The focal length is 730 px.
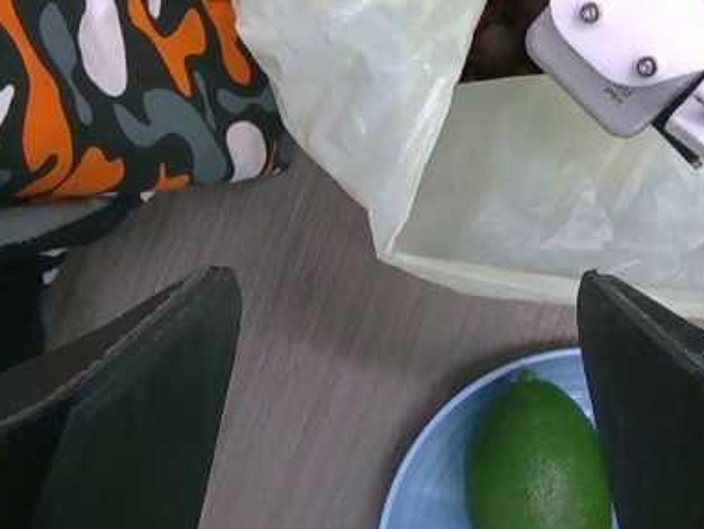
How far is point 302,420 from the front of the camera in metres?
0.370

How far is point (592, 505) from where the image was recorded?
0.293 m

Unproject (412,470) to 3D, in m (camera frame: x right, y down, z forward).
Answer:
(0.029, 0.094, 0.340)

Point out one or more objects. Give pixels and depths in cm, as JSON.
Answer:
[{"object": "camouflage cloth", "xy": [15, 82], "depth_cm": 19.8}]

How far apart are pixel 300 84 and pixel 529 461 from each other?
0.568 feet

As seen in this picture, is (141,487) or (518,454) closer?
(141,487)

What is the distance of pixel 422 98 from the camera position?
213 mm

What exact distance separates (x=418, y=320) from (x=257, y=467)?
0.349 ft

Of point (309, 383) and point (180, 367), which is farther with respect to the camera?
point (309, 383)

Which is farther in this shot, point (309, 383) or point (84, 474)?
point (309, 383)

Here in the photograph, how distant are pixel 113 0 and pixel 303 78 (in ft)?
0.252

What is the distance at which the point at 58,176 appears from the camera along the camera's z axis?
222mm

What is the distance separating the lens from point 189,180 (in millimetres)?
291

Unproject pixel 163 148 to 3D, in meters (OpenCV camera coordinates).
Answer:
(-0.067, -0.042, 0.266)

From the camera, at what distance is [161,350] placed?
10.9 cm

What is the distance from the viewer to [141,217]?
1.256 feet

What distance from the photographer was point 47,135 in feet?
0.689

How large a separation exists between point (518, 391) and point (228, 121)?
16.8 centimetres
